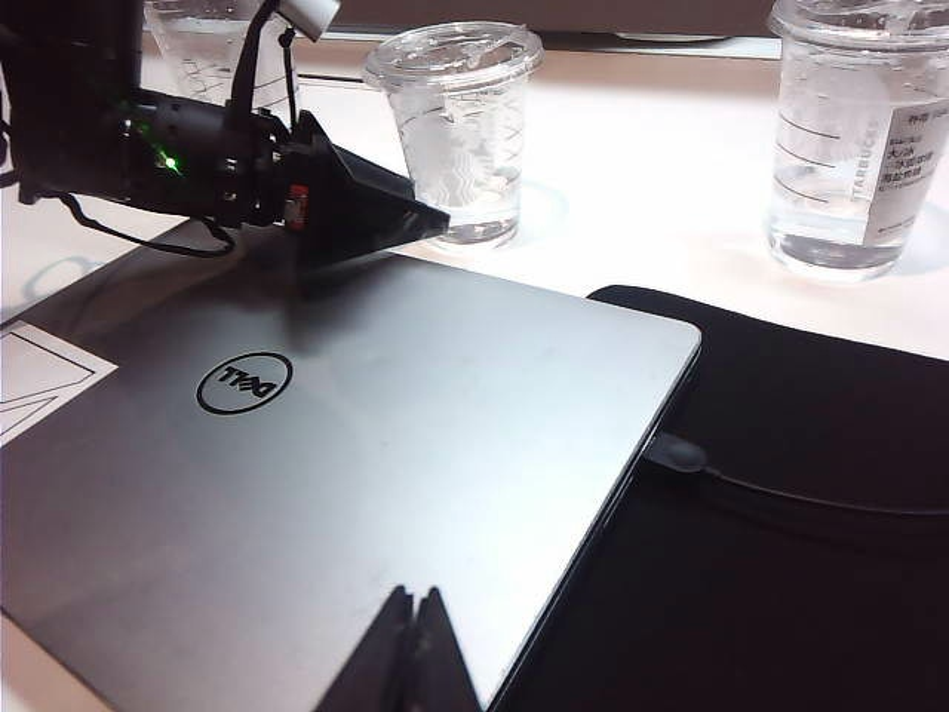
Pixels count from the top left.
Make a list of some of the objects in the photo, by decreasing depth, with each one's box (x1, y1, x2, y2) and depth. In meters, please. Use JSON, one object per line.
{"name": "clear plastic cup", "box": [363, 22, 543, 246], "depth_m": 0.334}
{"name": "white paper sheet", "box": [0, 322, 117, 446], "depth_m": 0.312}
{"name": "clear plastic cup", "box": [768, 0, 949, 280], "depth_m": 0.287}
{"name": "silver Dell laptop", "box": [0, 231, 700, 712], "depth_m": 0.250}
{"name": "black mat", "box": [500, 286, 949, 712], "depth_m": 0.210}

